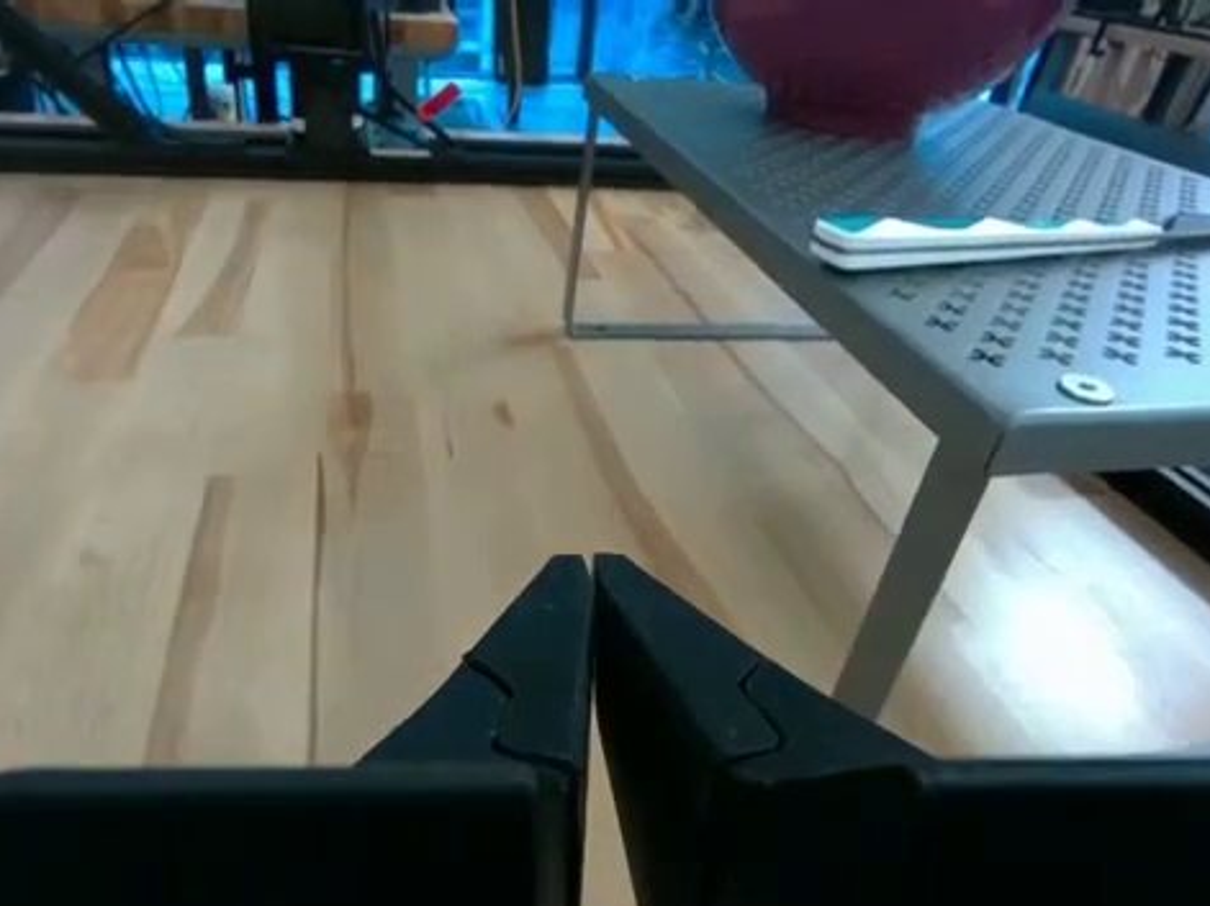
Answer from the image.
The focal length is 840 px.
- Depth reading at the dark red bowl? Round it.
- 31 cm from the camera.
